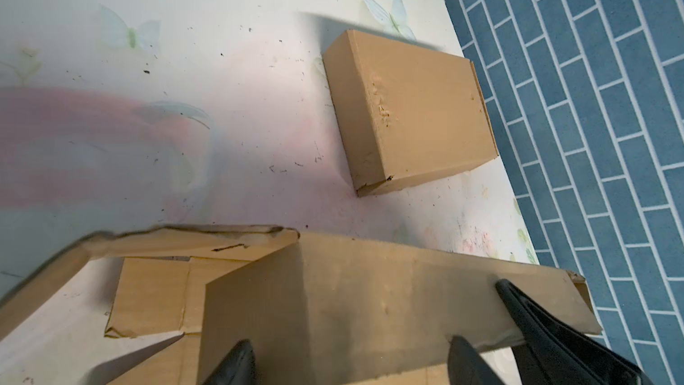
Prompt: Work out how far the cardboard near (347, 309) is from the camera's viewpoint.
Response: ~4 inches

